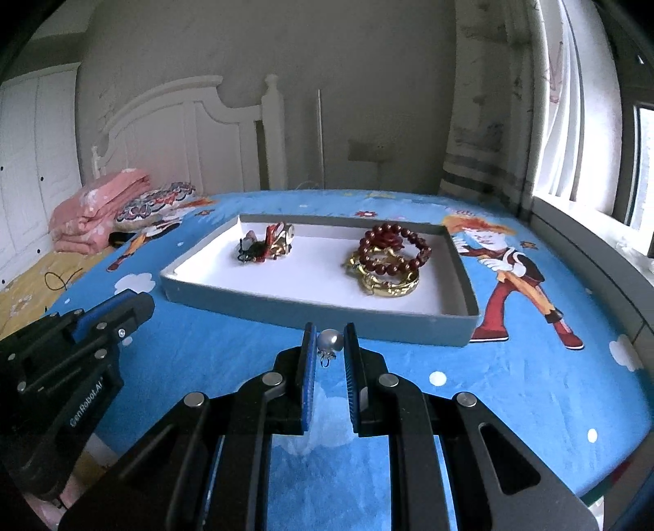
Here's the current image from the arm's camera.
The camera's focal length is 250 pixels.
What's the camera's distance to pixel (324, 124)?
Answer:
Depth: 903 mm.
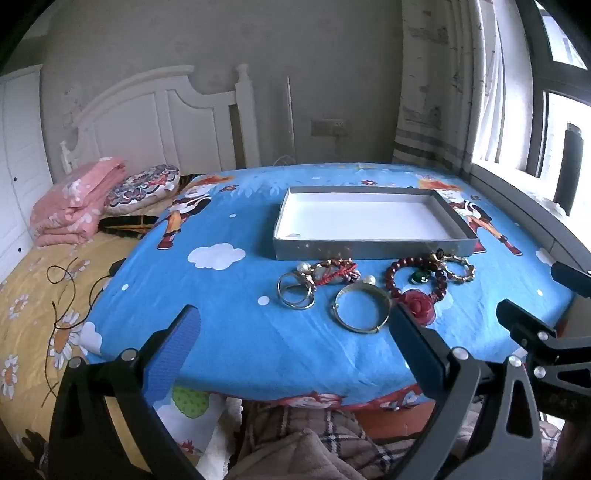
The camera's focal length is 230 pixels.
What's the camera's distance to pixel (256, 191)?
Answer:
Depth: 498 mm.
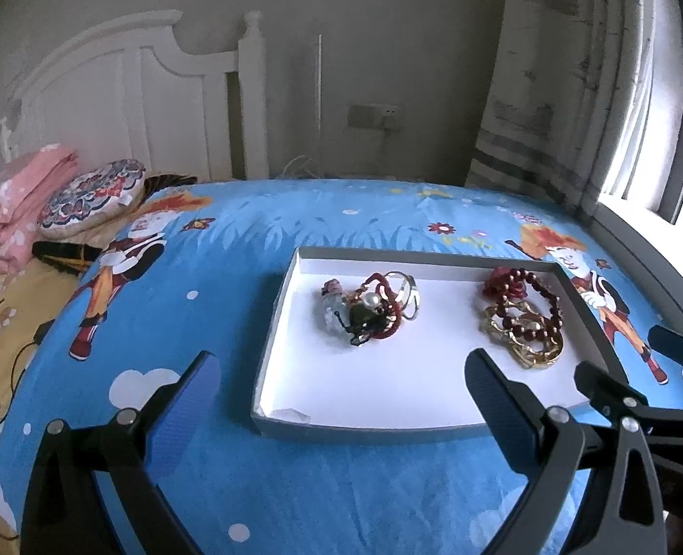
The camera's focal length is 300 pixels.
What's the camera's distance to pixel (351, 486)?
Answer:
Depth: 147 mm.
